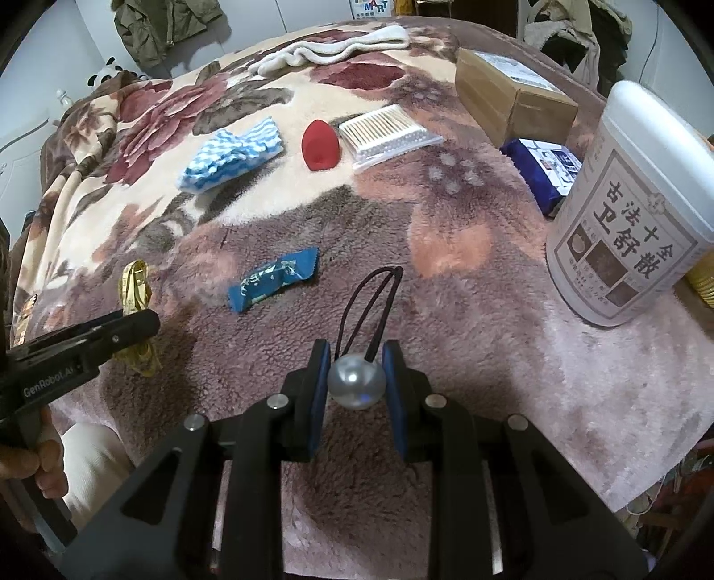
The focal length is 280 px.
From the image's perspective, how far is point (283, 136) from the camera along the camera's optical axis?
0.290 m

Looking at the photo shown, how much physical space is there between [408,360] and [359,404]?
5.5cm

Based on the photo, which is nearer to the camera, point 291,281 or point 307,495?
point 307,495

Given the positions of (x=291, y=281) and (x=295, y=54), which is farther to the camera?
(x=295, y=54)

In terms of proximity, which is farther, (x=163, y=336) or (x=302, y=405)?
(x=163, y=336)

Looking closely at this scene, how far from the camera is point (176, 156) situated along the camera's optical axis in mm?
393

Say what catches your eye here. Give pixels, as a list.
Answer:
- beaded hair tie (357, 379)

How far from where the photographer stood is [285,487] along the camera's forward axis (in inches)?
4.92

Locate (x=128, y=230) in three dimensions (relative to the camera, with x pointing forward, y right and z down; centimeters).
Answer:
(29.7, -32.7, -7.9)

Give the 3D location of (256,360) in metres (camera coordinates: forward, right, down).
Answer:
(0.170, -0.064, 0.050)

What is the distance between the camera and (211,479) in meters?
0.053

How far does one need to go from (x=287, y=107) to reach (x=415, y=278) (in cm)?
31.5

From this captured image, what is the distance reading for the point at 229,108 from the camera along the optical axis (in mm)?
421

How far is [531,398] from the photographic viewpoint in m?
0.119

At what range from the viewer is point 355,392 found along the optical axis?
9.6 centimetres

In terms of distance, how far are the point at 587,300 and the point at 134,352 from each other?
29.6 centimetres

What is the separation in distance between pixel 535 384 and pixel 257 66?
0.718 m

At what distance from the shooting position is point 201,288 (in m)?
0.221
